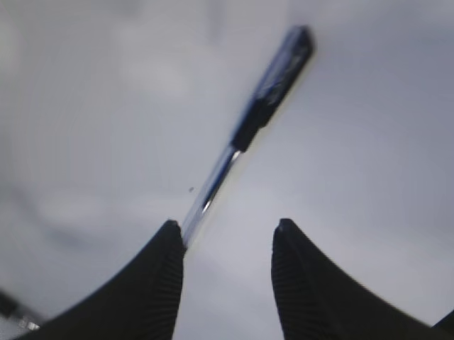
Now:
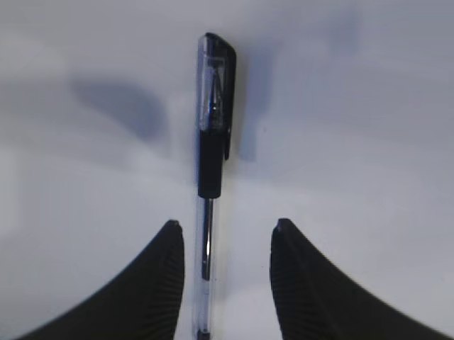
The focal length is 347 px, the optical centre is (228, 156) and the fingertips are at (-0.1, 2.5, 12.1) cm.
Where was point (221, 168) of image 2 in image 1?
[256, 132]
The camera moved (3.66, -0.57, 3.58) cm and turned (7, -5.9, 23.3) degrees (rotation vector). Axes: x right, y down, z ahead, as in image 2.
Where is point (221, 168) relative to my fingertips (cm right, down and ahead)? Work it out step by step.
In image 1: (256, 132)
Lens distortion: small
Without the rotation = (256, 132) rotated by (-7, 5.9, -23.3) degrees = (288, 157)
Parallax in x = 288 - 221 = 67 px
Pixels from centre = 288 - 228 = 60 px
Depth = (focal length * move right - pixels from centre * move ahead) / parallax = (347 * 3.66 - 60 * 3.58) / 67 = (1270.02 - 214.8) / 67 = 1055.22 / 67 = 15.7 cm
Right of the camera = (x - centre x) * depth / focal length = (221 - 228) * 15.7 / 347 = -0.3 cm
Down from the camera = (y - centre y) * depth / focal length = (168 - 156) * 15.7 / 347 = 0.5 cm
From the fingertips = (right, down, depth) - fingertips = (-0.3, 0.5, 15.7) - (-0.1, 2.5, 12.1) = (-0.2, -2.0, 3.6) cm
Between the fingers? no
